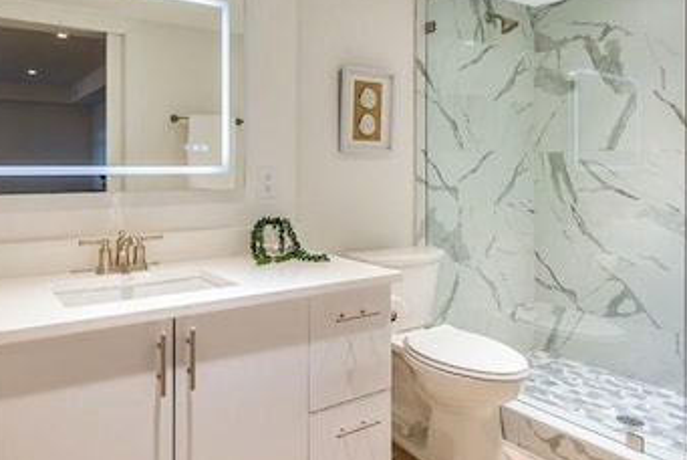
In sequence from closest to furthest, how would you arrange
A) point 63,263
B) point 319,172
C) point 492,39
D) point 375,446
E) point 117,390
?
point 117,390 < point 63,263 < point 375,446 < point 319,172 < point 492,39

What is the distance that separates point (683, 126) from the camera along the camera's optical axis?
281cm

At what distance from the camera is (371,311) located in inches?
73.3

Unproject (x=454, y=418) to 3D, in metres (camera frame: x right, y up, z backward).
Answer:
(0.42, -0.73, -2.27)

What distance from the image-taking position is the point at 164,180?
1864mm

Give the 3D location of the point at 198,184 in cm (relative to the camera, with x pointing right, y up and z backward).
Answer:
(-57, 18, -194)

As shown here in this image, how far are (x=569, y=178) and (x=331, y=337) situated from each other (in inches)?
78.2

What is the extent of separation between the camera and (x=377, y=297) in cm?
188

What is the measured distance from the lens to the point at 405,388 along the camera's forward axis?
246 centimetres

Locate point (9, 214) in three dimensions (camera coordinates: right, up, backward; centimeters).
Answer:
(-108, 5, -154)

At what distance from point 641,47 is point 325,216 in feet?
5.93

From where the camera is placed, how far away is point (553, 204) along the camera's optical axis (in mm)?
3218

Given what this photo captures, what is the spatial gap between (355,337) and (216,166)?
819mm

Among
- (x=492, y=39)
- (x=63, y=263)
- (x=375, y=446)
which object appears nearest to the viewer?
(x=63, y=263)

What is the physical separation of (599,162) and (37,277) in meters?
2.81

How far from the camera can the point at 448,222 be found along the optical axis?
2947mm

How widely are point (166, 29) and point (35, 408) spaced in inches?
51.8

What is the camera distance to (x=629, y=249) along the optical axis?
9.79 feet

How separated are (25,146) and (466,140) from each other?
223 cm

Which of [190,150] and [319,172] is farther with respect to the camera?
[319,172]

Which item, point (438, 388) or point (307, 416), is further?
point (438, 388)

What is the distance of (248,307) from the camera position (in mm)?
1529

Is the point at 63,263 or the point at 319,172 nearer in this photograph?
the point at 63,263
